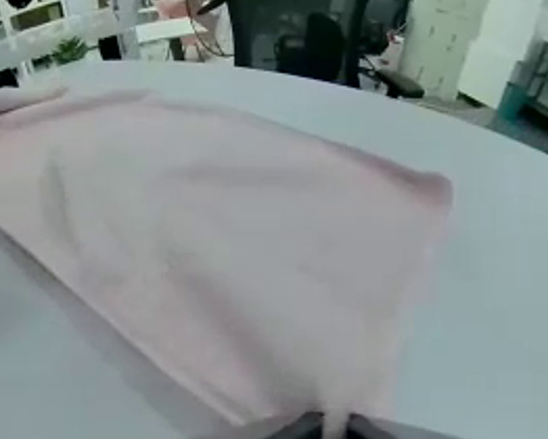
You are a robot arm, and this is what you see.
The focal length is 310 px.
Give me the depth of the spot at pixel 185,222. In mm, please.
250 millimeters
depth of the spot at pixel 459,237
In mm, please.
232 millimeters
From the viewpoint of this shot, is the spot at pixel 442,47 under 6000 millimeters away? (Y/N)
Y
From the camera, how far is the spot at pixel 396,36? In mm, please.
3240 millimeters
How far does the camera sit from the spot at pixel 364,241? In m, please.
0.23 meters
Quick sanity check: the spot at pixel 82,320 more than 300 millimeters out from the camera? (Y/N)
N
